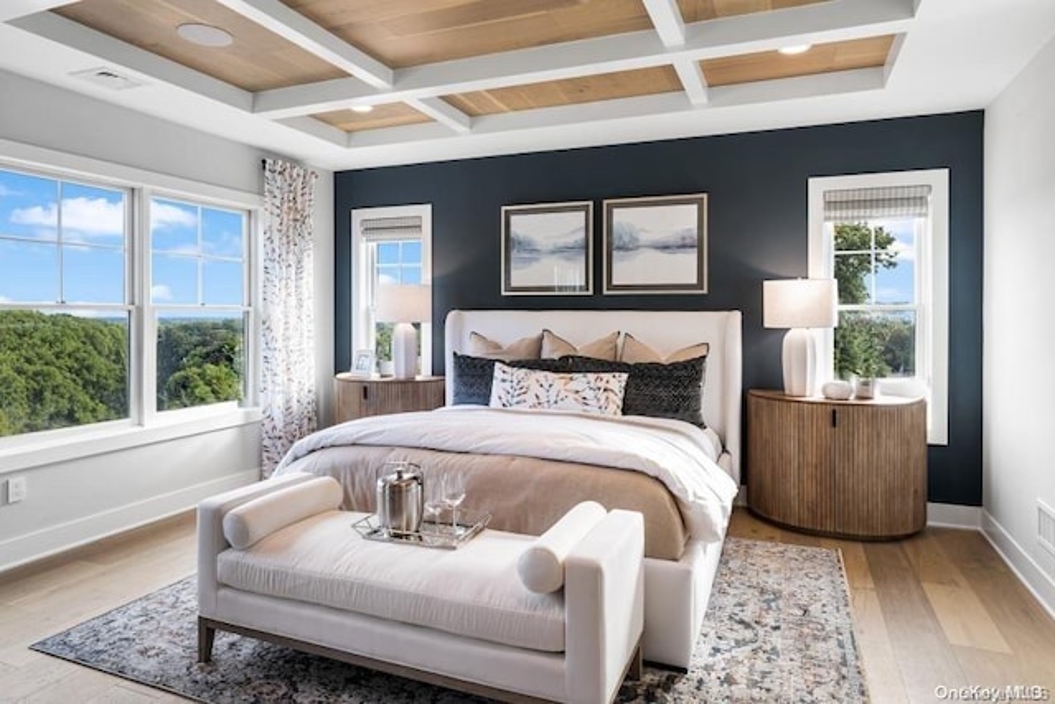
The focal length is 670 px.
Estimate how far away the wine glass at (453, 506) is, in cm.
271.9
